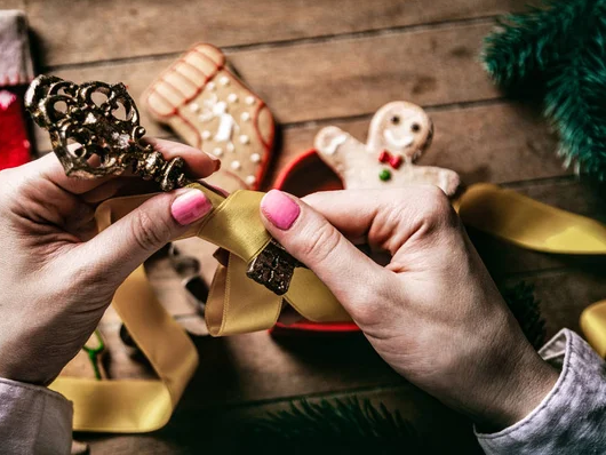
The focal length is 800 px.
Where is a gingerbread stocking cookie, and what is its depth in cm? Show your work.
Pixel: (215, 116)
Opposite edges: (173, 64), (263, 174)
Apparent span = √((263 − 173)² + (174 − 64)²) = 142 px
Actual span ≈ 8.3 cm
Distance from the camera = focal length × actual span / apparent span = 800 × 8.3 / 142 = 46.8 cm
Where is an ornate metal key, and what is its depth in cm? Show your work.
Pixel: (119, 149)
Opposite edges: (32, 82), (290, 279)
Apparent span = √((290 − 32)² + (279 − 82)²) = 325 px
Actual span ≈ 13.5 cm
Distance from the camera = focal length × actual span / apparent span = 800 × 13.5 / 325 = 33.2 cm
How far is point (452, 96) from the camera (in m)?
0.485
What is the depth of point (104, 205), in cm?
37.6
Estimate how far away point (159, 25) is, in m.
0.481
